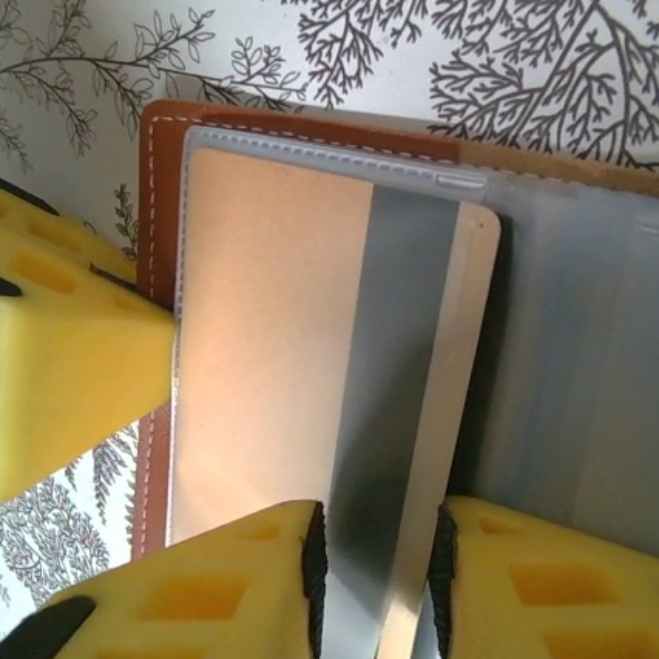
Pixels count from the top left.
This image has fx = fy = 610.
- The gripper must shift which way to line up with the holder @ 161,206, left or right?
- left
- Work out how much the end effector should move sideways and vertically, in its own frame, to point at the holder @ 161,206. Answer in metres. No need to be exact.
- left: 0.04 metres, then up: 0.04 metres
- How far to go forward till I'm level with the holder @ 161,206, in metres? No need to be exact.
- 0.04 metres
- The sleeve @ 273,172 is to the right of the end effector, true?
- no
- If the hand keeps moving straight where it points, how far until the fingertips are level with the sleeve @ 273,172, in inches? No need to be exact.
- 1 inch
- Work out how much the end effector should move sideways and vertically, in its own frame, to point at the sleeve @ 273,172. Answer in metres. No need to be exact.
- left: 0.02 metres, then up: 0.05 metres
